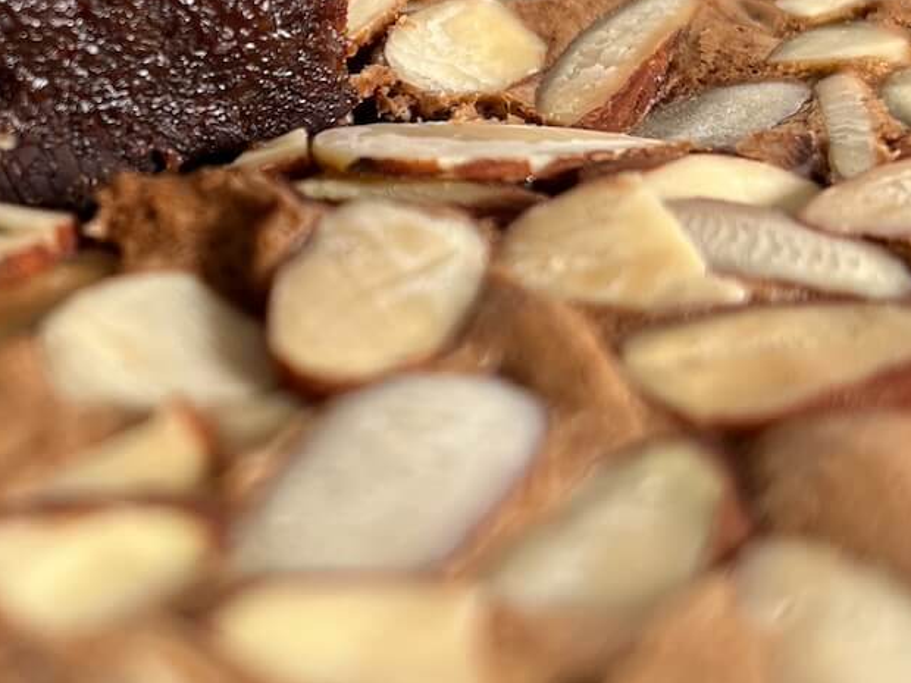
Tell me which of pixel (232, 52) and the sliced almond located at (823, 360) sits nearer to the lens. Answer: The sliced almond located at (823, 360), by the look of it.
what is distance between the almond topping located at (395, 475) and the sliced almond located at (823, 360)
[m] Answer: Just about 0.026 metres.
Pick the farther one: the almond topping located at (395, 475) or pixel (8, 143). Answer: That's pixel (8, 143).
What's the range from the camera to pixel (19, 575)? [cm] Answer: 14.9 centimetres.
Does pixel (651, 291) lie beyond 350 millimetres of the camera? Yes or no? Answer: no
